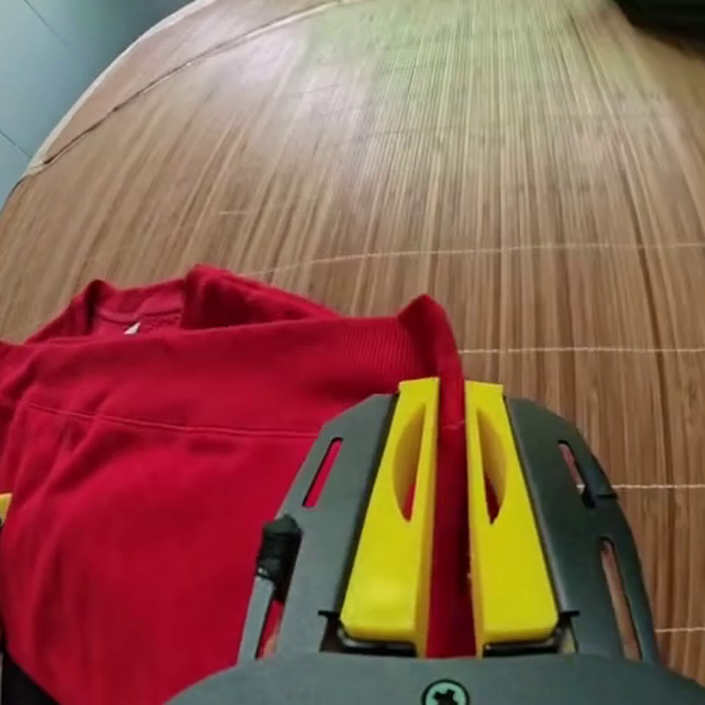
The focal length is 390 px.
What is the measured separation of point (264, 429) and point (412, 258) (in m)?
0.136

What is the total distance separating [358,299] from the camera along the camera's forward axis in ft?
0.810

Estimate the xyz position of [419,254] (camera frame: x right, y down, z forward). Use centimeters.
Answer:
(4.0, -6.2, 24.3)

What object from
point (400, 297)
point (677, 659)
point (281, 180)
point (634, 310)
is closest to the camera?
point (677, 659)

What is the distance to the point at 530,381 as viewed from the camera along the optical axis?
0.596 ft

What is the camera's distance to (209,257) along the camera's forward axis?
33.1 cm

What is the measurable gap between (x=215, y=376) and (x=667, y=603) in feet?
0.925

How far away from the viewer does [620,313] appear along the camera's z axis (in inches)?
6.84

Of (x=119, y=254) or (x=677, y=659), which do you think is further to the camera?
(x=119, y=254)

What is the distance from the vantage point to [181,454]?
0.789ft

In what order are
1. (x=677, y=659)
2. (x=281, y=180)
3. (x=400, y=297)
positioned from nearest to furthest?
(x=677, y=659) → (x=400, y=297) → (x=281, y=180)

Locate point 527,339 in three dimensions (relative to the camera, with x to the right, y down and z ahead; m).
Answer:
(0.091, -0.008, 0.191)

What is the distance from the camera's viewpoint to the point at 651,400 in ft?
0.493

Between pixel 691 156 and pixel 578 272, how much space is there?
0.472 feet

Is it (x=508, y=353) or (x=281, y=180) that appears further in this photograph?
(x=281, y=180)

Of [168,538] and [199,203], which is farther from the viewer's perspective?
[199,203]

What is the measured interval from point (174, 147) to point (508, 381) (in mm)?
515

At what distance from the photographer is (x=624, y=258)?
184 millimetres

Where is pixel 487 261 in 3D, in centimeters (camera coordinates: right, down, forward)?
(7.7, -5.6, 22.1)

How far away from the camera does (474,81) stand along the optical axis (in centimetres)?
30.2

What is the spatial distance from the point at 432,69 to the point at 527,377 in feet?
1.073

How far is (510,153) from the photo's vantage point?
0.250 m

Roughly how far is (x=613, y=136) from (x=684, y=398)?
0.660 ft
